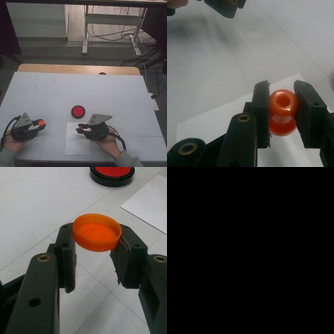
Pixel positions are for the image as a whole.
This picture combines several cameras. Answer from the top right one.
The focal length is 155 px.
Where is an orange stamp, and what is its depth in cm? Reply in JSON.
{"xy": [282, 111], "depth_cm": 8.6}
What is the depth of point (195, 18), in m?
0.304
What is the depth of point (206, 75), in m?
0.204
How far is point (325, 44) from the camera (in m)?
0.228
